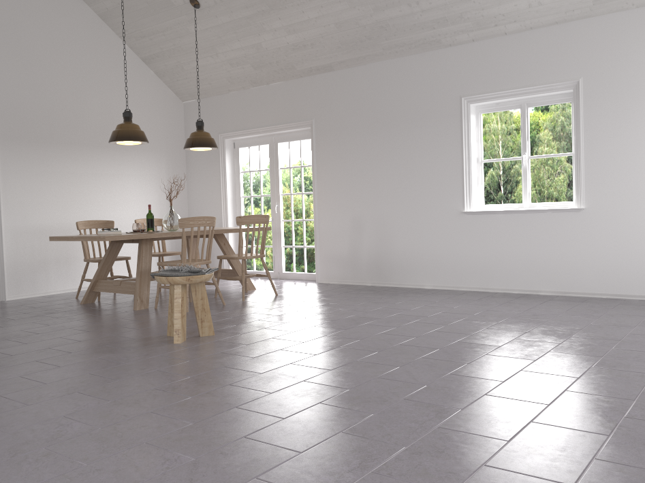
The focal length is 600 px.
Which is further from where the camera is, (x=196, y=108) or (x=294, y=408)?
(x=196, y=108)

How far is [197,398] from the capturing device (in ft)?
9.81

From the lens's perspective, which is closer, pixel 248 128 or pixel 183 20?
pixel 183 20

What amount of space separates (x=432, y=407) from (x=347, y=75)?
5342 millimetres

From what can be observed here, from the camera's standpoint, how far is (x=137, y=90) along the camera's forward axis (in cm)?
849

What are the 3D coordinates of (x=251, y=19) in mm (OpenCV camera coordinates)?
(-834, -2620, 7103)

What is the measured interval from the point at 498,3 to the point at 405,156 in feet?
6.16

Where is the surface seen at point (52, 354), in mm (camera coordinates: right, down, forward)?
(-1819, 765, 4110)

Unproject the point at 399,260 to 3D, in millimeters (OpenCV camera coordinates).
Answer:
(895, 218, 7014)

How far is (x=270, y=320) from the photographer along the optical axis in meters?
5.14

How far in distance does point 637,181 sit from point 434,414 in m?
3.91

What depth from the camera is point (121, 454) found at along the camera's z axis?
91.6 inches

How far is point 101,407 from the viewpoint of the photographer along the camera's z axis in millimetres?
2908

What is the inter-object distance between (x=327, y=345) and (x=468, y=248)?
2.92 metres

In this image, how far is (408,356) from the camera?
3682mm

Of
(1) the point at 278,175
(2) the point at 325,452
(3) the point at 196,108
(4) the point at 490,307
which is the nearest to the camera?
(2) the point at 325,452

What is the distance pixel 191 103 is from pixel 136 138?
2.88 m

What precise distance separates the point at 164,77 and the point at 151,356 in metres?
5.82

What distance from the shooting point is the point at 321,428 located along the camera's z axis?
2.51 m

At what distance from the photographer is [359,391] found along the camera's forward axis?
3.01m

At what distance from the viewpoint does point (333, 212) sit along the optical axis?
24.8 feet

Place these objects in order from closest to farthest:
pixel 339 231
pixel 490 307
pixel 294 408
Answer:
pixel 294 408 → pixel 490 307 → pixel 339 231
